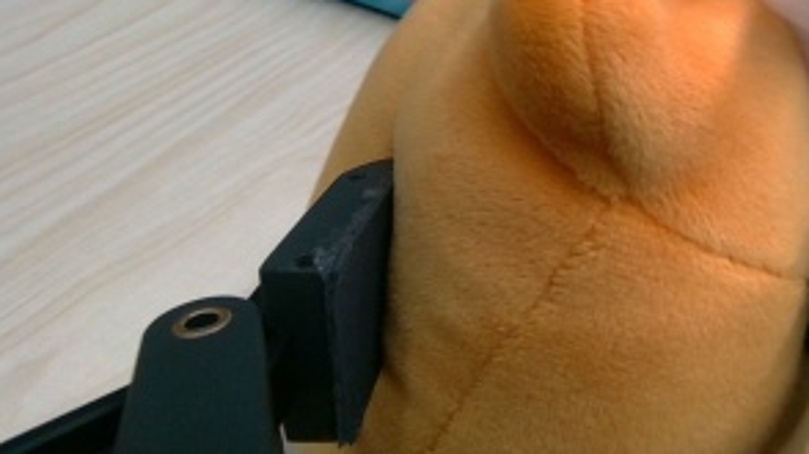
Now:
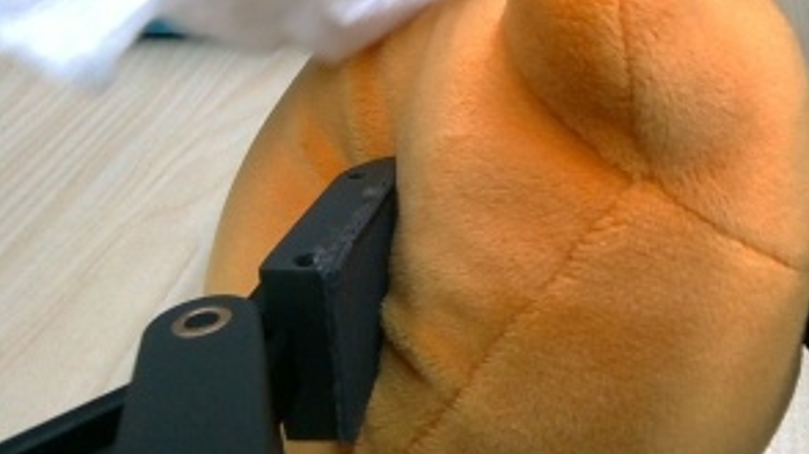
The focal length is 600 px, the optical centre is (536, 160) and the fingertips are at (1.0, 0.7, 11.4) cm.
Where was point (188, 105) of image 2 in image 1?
[354, 68]
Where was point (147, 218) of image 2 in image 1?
[303, 160]
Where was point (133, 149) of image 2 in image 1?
[298, 92]
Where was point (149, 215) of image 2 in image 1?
[305, 159]
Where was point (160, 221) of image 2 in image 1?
[312, 167]
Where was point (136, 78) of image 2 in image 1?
[309, 27]
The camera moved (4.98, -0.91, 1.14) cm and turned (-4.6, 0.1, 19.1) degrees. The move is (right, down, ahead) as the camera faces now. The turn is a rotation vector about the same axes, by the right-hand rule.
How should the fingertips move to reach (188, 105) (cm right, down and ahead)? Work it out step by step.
In image 1: (354, 68)
Lens distortion: small
Corrected for the turn = (354, 68) rotated by (4.6, -0.1, -19.1) degrees = (322, 85)
Disparity in x = 322 - 188 = 134 px
Pixels from centre = 322 - 536 = -214 px
Depth = (focal length * move right - pixels from centre * move ahead) / disparity = (600 * 4.98 - (-214) * 1.14) / 134 = (2988 - (-243.96)) / 134 = 3231.96 / 134 = 24.1 cm
Right of the camera = (x - centre x) * depth / focal length = (188 - 536) * 24.1 / 600 = -14.0 cm
Down from the camera = (y - centre y) * depth / focal length = (105 - 160) * 24.1 / 600 = -2.2 cm
Offset = (right, down, depth) - fingertips = (-14.0, -2.2, 24.1) - (1.0, 0.7, 11.4) = (-15.0, -2.9, 12.7) cm
Between the fingers? no
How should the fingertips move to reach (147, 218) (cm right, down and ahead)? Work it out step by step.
In image 1: (303, 160)
Lens distortion: small
Corrected for the turn = (303, 160) rotated by (4.6, -0.1, -19.1) degrees = (307, 189)
Disparity in x = 307 - 147 = 160 px
Pixels from centre = 307 - 536 = -229 px
Depth = (focal length * move right - pixels from centre * move ahead) / disparity = (600 * 4.98 - (-229) * 1.14) / 160 = (2988 - (-261.06)) / 160 = 3249.06 / 160 = 20.3 cm
Right of the camera = (x - centre x) * depth / focal length = (147 - 536) * 20.3 / 600 = -13.2 cm
Down from the camera = (y - centre y) * depth / focal length = (218 - 160) * 20.3 / 600 = 2.0 cm
Offset = (right, down, depth) - fingertips = (-13.2, 2.0, 20.3) - (1.0, 0.7, 11.4) = (-14.2, 1.3, 8.9) cm
Between the fingers? no
